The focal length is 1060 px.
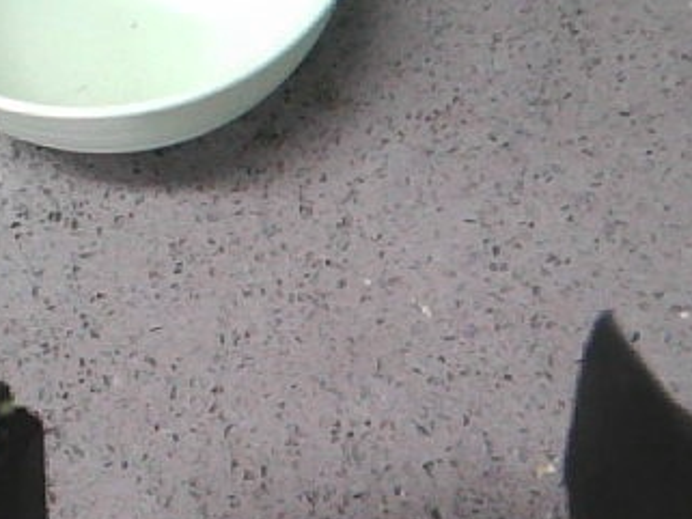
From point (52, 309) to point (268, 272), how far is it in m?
0.06

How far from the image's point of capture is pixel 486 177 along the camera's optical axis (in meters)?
0.30

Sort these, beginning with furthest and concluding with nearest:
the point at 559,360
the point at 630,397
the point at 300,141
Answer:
the point at 300,141 → the point at 559,360 → the point at 630,397

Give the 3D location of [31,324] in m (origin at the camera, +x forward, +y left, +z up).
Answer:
(0.273, 0.081, -0.017)

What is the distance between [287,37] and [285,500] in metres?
0.11

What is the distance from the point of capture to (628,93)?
1.029ft

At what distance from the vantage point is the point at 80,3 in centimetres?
31.9

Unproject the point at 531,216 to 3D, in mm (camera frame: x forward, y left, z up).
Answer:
(295, -51, 12)

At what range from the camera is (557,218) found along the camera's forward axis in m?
0.29

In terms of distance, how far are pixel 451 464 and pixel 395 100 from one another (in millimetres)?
106

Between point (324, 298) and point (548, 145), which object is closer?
point (324, 298)

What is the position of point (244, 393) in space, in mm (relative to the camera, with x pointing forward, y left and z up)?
(269, 26, -33)

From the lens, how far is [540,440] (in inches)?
10.59

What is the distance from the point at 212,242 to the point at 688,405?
0.418ft

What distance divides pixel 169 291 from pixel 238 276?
1.9 cm

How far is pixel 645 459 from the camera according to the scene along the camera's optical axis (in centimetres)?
9.6

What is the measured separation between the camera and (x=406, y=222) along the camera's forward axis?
0.957 ft

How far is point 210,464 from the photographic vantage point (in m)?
0.26

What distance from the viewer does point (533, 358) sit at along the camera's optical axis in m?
0.28

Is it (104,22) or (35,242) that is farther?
(104,22)

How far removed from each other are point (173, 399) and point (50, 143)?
7.1 cm

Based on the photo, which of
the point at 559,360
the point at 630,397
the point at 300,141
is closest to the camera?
the point at 630,397
